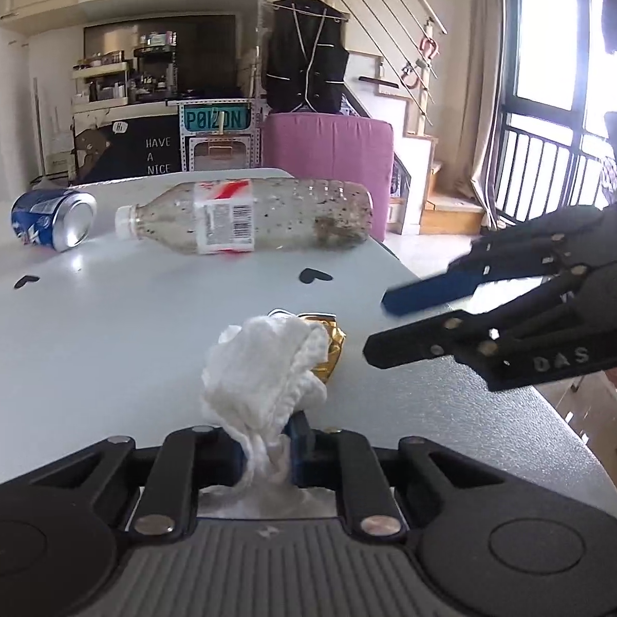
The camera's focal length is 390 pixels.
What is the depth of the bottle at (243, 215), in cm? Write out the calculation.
Physical size ~ 6.1 cm
Opposite edges: (241, 179), (245, 251)
Size in pixels = sqrt((245 - 241)**2 + (251 - 179)**2) = 72 px
Distance = focal length * physical size / size in pixels = 390 * 6.1 / 72 = 33.0 cm
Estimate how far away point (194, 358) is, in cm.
21.5
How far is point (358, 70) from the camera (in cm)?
176.9
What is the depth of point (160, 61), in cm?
170.1
